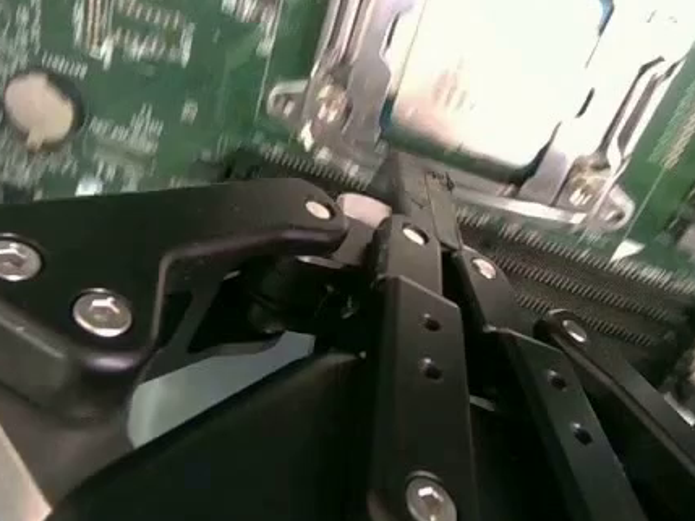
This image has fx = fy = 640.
Query: I'd like to know which is nearer the camera: point (x=569, y=385) or point (x=426, y=460).
Result: point (x=426, y=460)
Query: Does point (x=101, y=510) or point (x=379, y=38) sit farther from the camera?
Result: point (x=379, y=38)
Query: Estimate how far point (x=101, y=510) lies from point (x=172, y=83) in the physical scene. Give it in centimetres. Roughly is fine. Number only.
Result: 14
